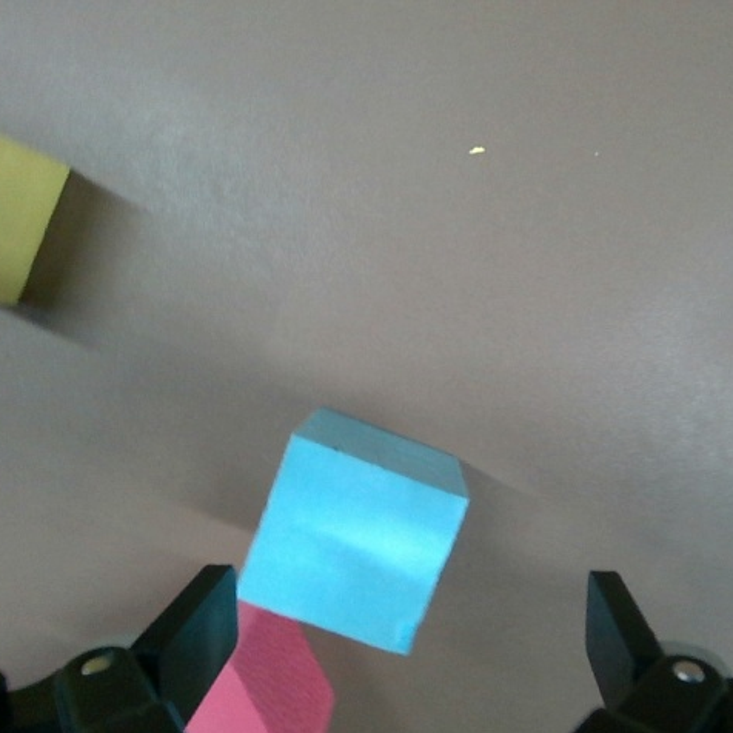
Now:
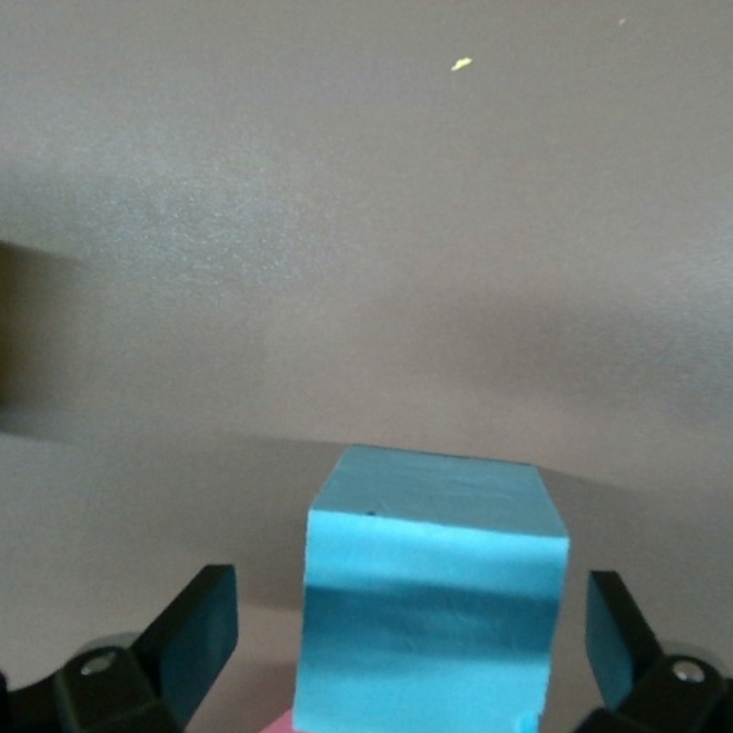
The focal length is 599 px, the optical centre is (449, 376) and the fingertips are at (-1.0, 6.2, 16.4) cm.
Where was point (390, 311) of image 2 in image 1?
[378, 314]
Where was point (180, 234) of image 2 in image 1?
[234, 213]
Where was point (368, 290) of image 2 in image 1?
[366, 294]
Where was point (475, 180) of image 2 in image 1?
[465, 235]
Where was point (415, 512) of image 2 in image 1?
[365, 456]
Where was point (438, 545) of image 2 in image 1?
[376, 481]
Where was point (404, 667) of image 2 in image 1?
[329, 564]
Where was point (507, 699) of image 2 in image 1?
[396, 607]
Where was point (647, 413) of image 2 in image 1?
[549, 438]
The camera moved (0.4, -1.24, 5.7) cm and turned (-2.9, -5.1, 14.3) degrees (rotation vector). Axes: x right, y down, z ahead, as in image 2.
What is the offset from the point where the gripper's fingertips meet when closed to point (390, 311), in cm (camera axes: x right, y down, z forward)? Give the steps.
Match in image 1: (378, 314)
Lens distortion: small
With the camera's turn undone = (378, 314) rotated by (2.9, 5.1, -14.3) degrees = (414, 297)
Disparity in x = 414 − 390 = 24 px
Pixels from centre = 414 − 449 = -35 px
Depth = (focal length × move right − pixels from centre × move ahead) / disparity = (599 × 0.4 − (-35) × 5.7) / 24 = (239.6 − (-199.5)) / 24 = 439.1 / 24 = 18.3 cm
Right of the camera = (x − centre x) × depth / focal length = (390 − 449) × 18.3 / 599 = -1.8 cm
Down from the camera = (y − centre y) × depth / focal length = (311 − 376) × 18.3 / 599 = -2.0 cm
From the fingertips = (right, down, depth) − fingertips = (-1.8, -2.0, 18.3) − (-1.0, 6.2, 16.4) = (-0.8, -8.2, 1.9) cm
Between the fingers? no
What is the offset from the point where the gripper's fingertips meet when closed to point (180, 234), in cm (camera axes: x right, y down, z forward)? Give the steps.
Match in image 1: (234, 213)
Lens distortion: small
With the camera's turn undone = (234, 213) rotated by (2.9, 5.1, -14.3) degrees = (253, 237)
Disparity in x = 253 − 180 = 73 px
Pixels from centre = 253 − 449 = -196 px
Depth = (focal length × move right − pixels from centre × move ahead) / disparity = (599 × 0.4 − (-196) × 5.7) / 73 = (239.6 − (-1117.2)) / 73 = 1356.8 / 73 = 18.6 cm
Right of the camera = (x − centre x) × depth / focal length = (180 − 449) × 18.6 / 599 = -8.4 cm
Down from the camera = (y − centre y) × depth / focal length = (234 − 376) × 18.6 / 599 = -4.4 cm
From the fingertips = (right, down, depth) − fingertips = (-8.4, -4.4, 18.6) − (-1.0, 6.2, 16.4) = (-7.4, -10.6, 2.2) cm
Between the fingers? no
